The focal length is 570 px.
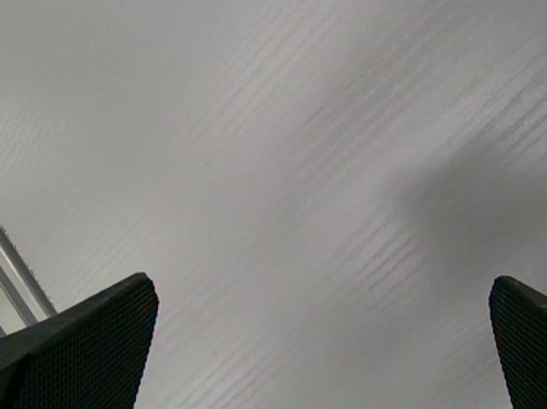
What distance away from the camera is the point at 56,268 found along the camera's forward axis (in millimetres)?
324

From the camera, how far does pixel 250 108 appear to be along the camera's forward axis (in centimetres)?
24.7

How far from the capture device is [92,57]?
289 mm

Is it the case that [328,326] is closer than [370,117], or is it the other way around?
[370,117]

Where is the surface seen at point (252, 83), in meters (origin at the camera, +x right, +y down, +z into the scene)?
(-0.008, -0.051, 0.245)

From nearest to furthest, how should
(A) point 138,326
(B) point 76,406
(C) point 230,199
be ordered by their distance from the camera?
(B) point 76,406 → (A) point 138,326 → (C) point 230,199

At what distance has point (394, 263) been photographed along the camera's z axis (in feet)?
0.730

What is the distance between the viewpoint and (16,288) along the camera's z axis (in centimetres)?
34.3

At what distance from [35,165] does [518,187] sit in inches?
9.75

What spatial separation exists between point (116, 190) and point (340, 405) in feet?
0.492

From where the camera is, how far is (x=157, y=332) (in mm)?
292

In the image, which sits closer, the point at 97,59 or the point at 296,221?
the point at 296,221

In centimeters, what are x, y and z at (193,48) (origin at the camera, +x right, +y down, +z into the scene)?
(-3.4, -6.8, 25.8)

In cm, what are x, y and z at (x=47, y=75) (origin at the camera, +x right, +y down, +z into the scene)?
(-11.5, -6.6, 30.6)

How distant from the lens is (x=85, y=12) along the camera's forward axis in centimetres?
28.7

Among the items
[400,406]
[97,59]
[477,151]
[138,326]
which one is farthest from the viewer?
[97,59]

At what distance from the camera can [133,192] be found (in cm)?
28.7

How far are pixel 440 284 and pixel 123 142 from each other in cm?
16.5

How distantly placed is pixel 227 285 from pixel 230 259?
1.3 cm

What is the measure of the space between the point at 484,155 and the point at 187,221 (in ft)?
0.454

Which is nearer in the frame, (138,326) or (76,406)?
(76,406)

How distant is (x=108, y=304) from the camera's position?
12.3 cm

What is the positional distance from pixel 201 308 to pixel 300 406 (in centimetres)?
6.5
